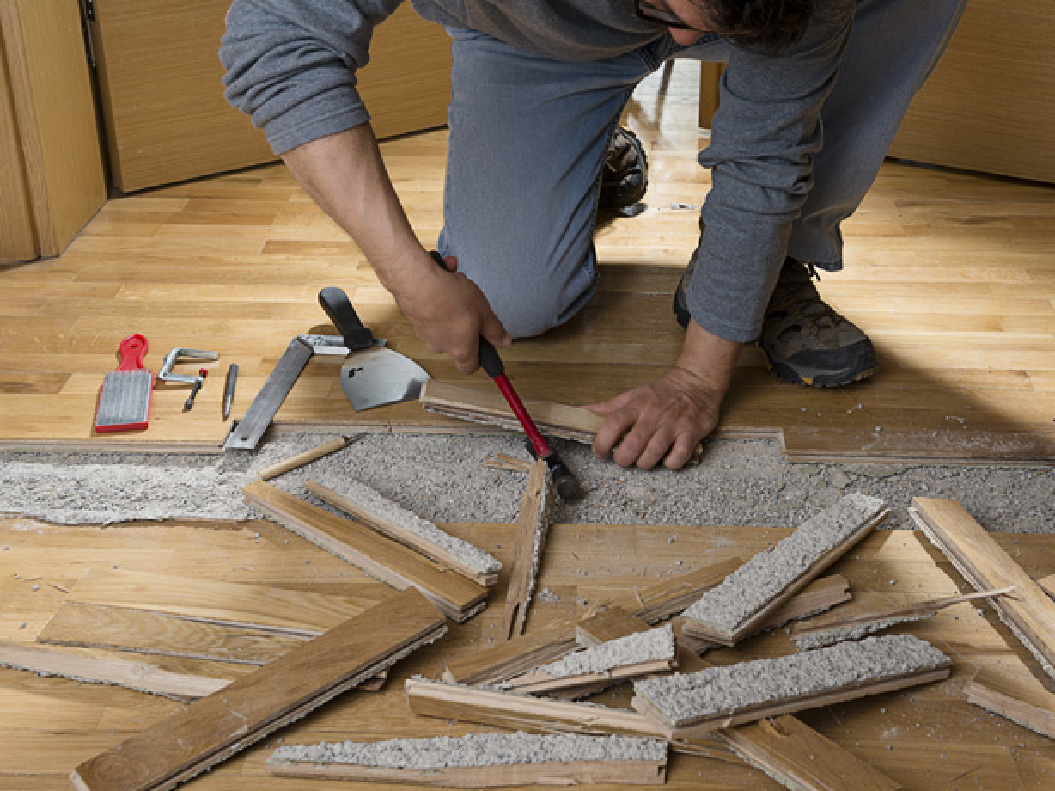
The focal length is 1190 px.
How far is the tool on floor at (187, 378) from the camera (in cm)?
196.5
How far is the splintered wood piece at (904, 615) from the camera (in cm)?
146.0
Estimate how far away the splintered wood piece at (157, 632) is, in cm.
141.2
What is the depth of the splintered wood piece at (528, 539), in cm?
157.5
